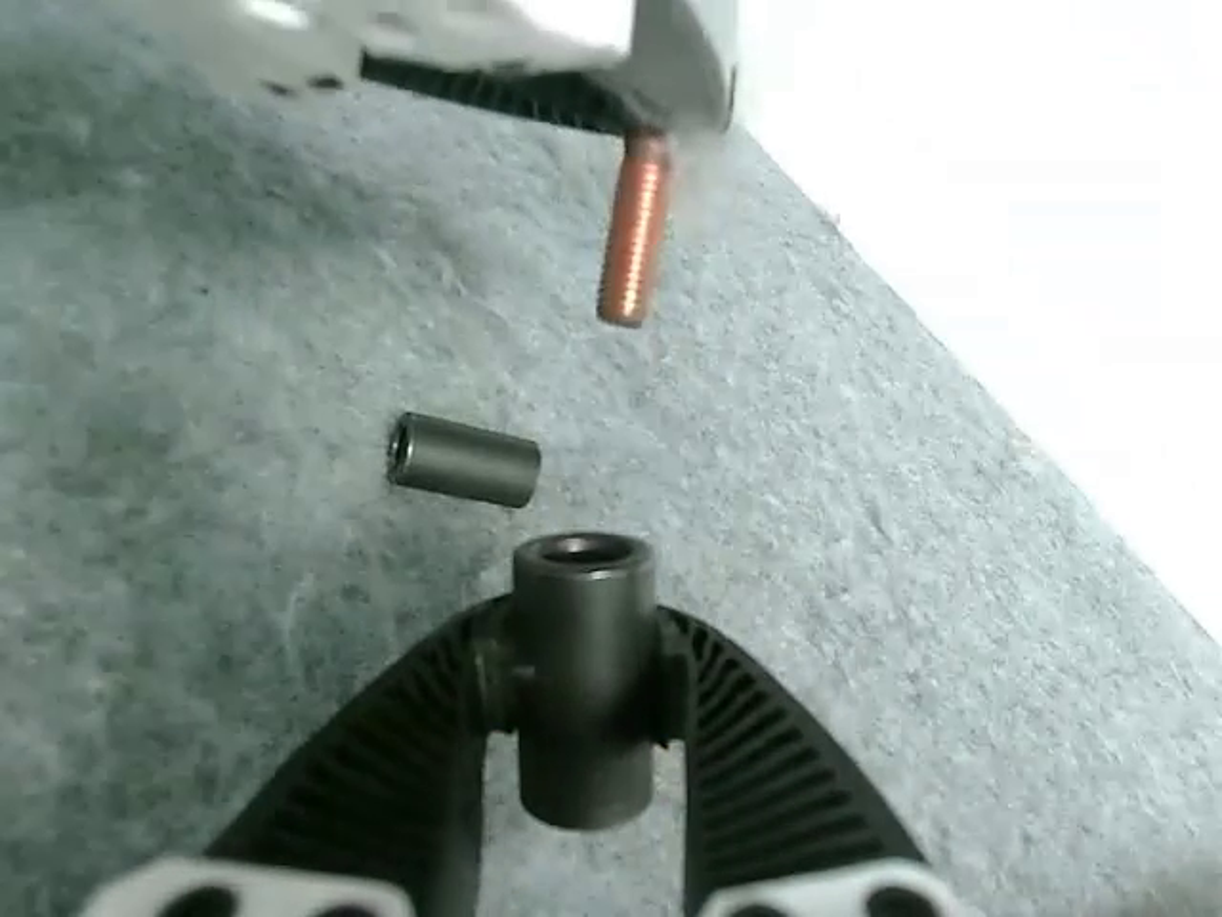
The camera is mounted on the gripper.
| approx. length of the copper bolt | 1.1 inches |
